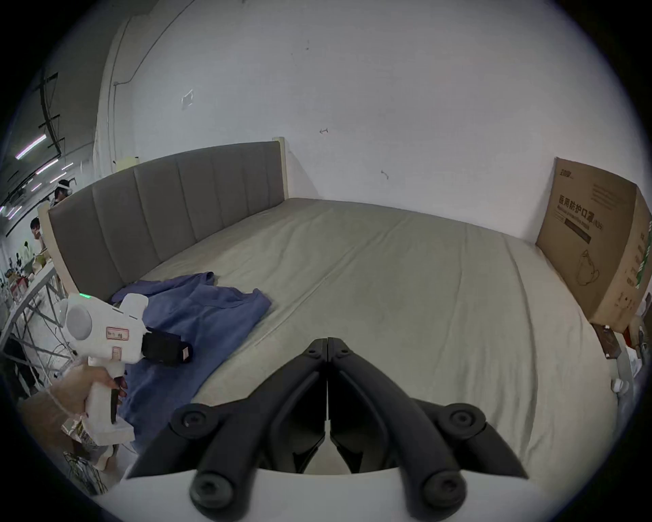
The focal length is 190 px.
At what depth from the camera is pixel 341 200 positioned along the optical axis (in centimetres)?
105.0

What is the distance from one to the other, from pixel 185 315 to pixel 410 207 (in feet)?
3.273

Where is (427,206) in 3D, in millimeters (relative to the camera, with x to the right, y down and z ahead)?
(506, -272, 856)

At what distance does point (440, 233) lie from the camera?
2.131ft

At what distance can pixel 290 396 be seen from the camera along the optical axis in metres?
0.060

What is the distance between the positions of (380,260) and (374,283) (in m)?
0.102

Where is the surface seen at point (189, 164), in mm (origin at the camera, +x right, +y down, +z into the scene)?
(-494, -352, 531)

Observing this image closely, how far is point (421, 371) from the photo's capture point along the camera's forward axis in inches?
9.23

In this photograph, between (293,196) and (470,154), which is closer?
(470,154)

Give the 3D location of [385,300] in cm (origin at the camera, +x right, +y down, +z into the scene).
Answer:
(12.0, 7.8, 37.0)

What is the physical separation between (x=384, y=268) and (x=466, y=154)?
73.4 centimetres

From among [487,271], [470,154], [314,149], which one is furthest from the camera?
[314,149]

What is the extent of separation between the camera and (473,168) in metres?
0.655

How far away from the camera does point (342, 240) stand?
0.599 m

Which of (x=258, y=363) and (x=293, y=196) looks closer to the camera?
(x=258, y=363)

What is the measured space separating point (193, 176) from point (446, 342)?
876 millimetres

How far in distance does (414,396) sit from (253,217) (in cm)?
87.0

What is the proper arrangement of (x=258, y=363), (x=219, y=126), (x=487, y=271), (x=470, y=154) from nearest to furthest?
1. (x=258, y=363)
2. (x=487, y=271)
3. (x=470, y=154)
4. (x=219, y=126)

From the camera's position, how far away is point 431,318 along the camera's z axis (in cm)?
31.9

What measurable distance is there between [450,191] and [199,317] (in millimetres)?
1056

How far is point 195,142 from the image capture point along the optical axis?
1255 millimetres

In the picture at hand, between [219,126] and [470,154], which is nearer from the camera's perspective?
[470,154]

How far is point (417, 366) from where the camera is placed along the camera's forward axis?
0.242m
